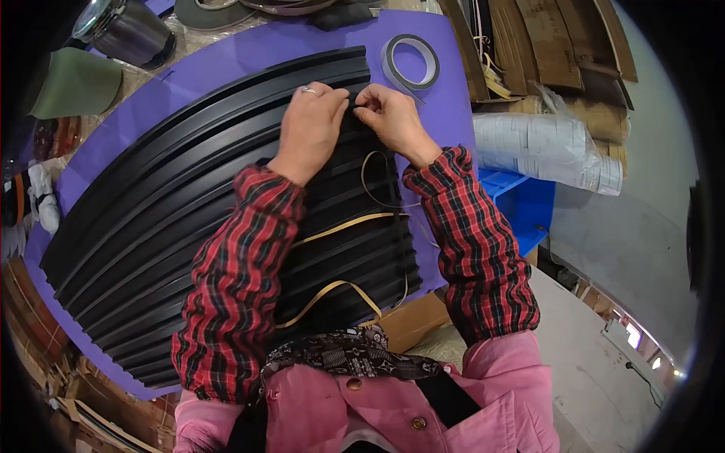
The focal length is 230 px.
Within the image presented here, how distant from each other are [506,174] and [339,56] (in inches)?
46.15

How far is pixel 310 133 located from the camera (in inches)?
7.98

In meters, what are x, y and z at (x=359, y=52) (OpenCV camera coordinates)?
(0.012, -0.251, 0.238)

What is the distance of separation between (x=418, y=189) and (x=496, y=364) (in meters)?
0.21

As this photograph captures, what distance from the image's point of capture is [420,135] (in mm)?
236

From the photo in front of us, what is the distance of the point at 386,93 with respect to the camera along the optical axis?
0.747 feet

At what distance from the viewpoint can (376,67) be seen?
273mm

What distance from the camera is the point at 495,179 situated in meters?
1.02

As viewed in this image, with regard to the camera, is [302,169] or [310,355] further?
[310,355]

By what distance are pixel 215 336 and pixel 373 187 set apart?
27.4 centimetres

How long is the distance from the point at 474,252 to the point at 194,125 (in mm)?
375

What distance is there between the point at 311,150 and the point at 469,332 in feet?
0.85

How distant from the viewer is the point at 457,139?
0.36 m

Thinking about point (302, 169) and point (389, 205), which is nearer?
point (302, 169)

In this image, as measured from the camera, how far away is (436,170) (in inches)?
8.87

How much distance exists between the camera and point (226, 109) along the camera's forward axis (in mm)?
224

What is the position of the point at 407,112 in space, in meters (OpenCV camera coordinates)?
(0.065, -0.143, 0.229)

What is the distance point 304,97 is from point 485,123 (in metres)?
0.98

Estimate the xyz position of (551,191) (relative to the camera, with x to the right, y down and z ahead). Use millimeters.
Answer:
(1383, -325, 1130)

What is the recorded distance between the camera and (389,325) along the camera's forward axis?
1185mm
